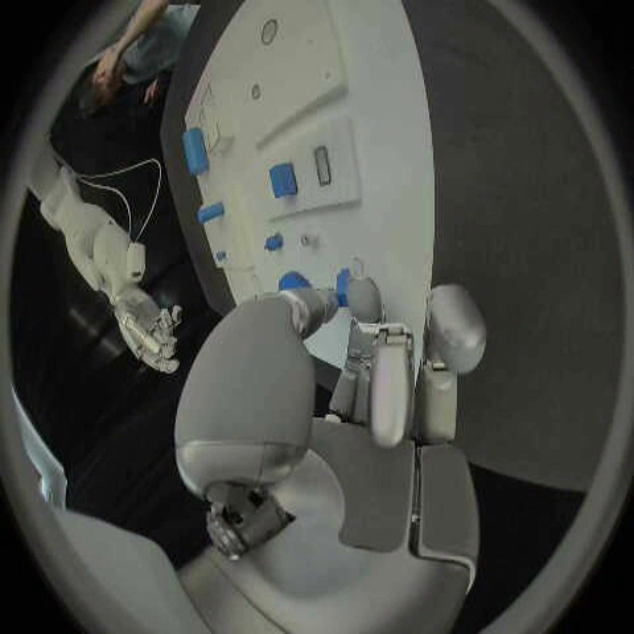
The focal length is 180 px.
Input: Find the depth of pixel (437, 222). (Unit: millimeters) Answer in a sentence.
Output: The range from the camera to pixel (437, 222) is 96 millimeters.
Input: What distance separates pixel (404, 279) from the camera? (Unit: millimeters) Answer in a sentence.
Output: Looking through the camera, pixel (404, 279) is about 128 millimeters away.
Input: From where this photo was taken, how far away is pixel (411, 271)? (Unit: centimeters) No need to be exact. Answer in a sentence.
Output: Looking through the camera, pixel (411, 271) is about 12 centimeters away.
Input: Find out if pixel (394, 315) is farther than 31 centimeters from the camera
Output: No
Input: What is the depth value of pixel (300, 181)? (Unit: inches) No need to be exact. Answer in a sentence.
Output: Along the camera's viewing axis, pixel (300, 181) is 5 inches out.
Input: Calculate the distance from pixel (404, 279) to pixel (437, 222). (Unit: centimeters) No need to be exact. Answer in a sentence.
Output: The segment joining pixel (404, 279) and pixel (437, 222) has a length of 4 centimeters.
